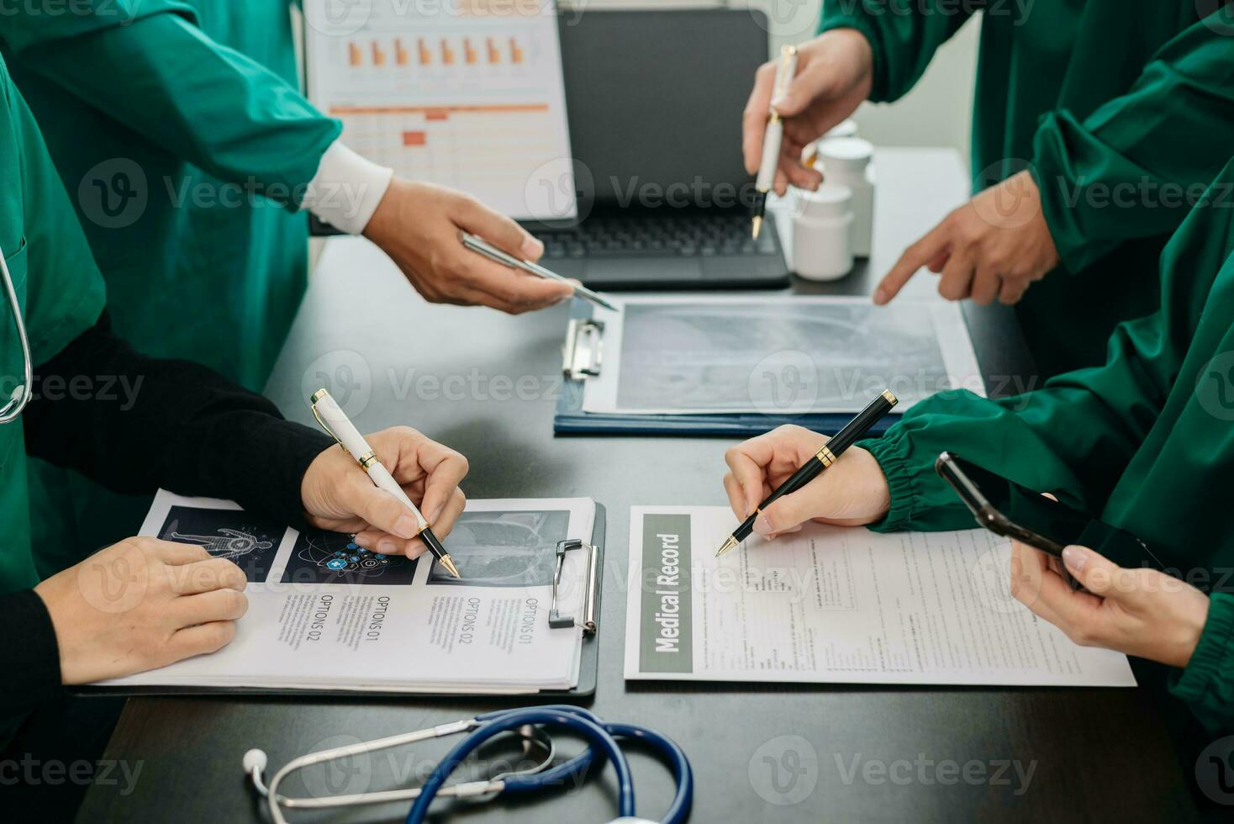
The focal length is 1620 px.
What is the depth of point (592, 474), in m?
1.096
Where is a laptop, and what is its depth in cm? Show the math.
Position in the image: (661, 152)
Endpoints: (656, 11), (667, 287)
Size in pixels = √((667 − 656)² + (287 − 11)²) = 276 px
Real size ≈ 23.2 cm
Depth = focal length × real size / size in pixels = 1620 × 23.2 / 276 = 136.2 cm
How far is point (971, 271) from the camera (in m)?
1.210
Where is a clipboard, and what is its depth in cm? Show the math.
Position in the image: (403, 694)
Endpoints: (67, 691), (596, 610)
Size in pixels = √((596 − 67)² + (691 − 610)²) = 535 px
Real size ≈ 31.8 cm
Depth = focal length × real size / size in pixels = 1620 × 31.8 / 535 = 96.3 cm
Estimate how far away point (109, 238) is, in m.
1.228
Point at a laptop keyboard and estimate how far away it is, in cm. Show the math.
Position in the image: (661, 237)
Endpoints: (542, 240), (774, 232)
Size in pixels = √((774 − 542)² + (240 − 232)²) = 232 px
Real size ≈ 19.5 cm
Depth = focal length × real size / size in pixels = 1620 × 19.5 / 232 = 136.2 cm
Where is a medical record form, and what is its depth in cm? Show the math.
Position in the image: (837, 607)
Endpoints: (630, 585), (1125, 659)
Size in pixels = √((1125 − 630)² + (659 − 585)²) = 501 px
Real size ≈ 30.1 cm
Depth = focal length × real size / size in pixels = 1620 × 30.1 / 501 = 97.3 cm
